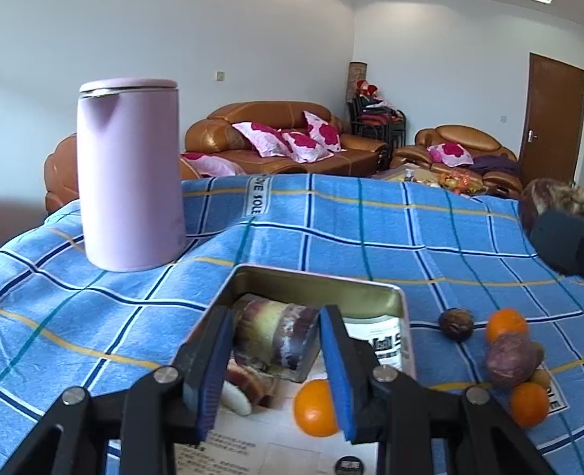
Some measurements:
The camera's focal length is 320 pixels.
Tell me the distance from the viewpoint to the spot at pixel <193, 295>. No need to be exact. I'd say 293 millimetres.
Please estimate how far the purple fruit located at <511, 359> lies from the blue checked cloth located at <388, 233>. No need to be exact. Around 269 millimetres.
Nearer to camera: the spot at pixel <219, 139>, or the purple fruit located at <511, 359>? The purple fruit located at <511, 359> is closer.
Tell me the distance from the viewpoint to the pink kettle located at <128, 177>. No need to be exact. Looks like 292 millimetres.
